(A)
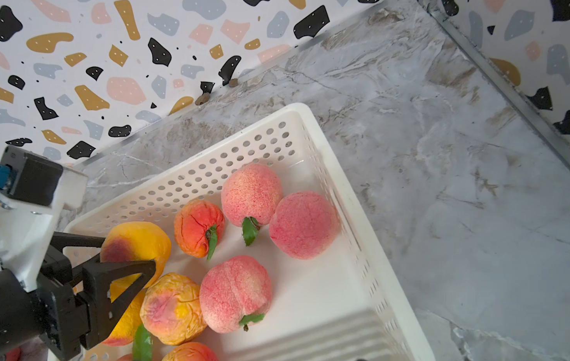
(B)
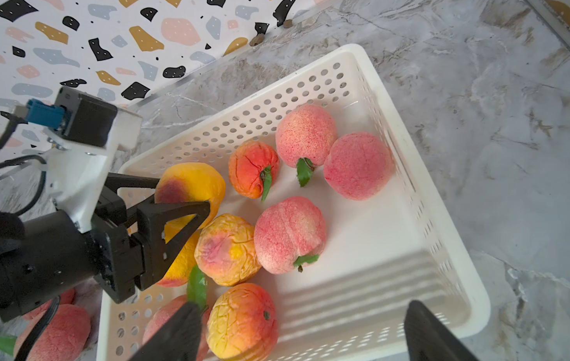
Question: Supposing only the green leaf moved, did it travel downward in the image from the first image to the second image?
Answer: no

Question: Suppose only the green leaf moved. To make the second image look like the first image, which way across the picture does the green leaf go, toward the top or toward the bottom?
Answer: toward the bottom

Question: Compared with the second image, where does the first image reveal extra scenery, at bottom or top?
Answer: top

